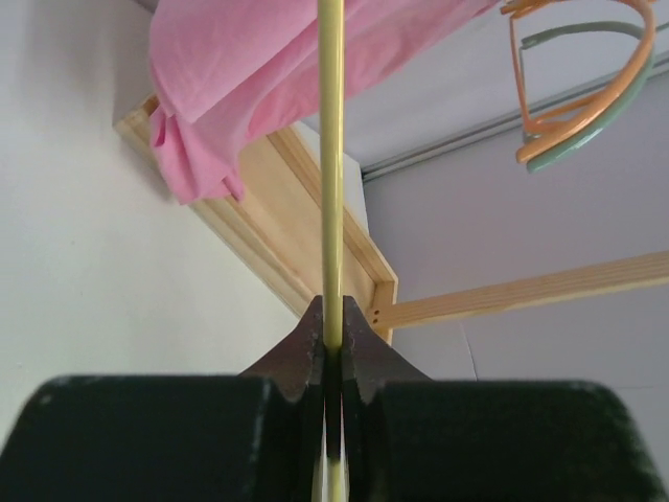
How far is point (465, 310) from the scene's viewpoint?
693 millimetres

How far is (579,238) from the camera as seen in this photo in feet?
2.548

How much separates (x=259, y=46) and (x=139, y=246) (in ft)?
0.874

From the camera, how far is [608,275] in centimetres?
59.4

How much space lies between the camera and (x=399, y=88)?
745 mm

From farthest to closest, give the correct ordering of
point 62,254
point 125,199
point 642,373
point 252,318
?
point 642,373 → point 252,318 → point 125,199 → point 62,254

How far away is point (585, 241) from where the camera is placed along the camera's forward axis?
770mm

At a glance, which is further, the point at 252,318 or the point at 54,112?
the point at 252,318

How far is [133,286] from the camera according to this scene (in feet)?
1.354

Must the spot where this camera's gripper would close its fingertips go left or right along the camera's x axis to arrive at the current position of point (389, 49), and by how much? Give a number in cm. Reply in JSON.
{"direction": "right", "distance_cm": 7.3}

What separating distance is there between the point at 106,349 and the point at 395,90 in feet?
2.062

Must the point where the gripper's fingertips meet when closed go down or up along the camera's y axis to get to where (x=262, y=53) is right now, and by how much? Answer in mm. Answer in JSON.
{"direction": "up", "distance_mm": 143}

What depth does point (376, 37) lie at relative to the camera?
0.506 metres

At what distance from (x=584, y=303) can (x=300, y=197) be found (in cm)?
56.4

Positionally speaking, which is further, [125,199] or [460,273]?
[460,273]

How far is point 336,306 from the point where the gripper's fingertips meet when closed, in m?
0.048

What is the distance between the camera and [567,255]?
782 millimetres

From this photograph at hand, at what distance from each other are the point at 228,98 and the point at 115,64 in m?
0.205

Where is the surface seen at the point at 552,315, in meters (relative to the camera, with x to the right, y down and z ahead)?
(0.419, 0.130, 0.775)

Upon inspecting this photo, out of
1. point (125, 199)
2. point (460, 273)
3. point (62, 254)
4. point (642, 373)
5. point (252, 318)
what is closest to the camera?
point (62, 254)

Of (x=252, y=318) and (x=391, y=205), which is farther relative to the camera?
(x=391, y=205)

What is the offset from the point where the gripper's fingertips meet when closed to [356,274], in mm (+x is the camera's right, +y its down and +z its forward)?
(45, 35, 669)

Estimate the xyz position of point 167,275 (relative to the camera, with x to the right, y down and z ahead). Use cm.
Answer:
(-18.5, 3.0, 45.0)

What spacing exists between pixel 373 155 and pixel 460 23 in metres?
0.466

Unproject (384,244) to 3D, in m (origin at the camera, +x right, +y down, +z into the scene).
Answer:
(0.118, -0.010, 0.986)

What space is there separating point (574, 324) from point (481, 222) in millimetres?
271

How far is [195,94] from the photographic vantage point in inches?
10.99
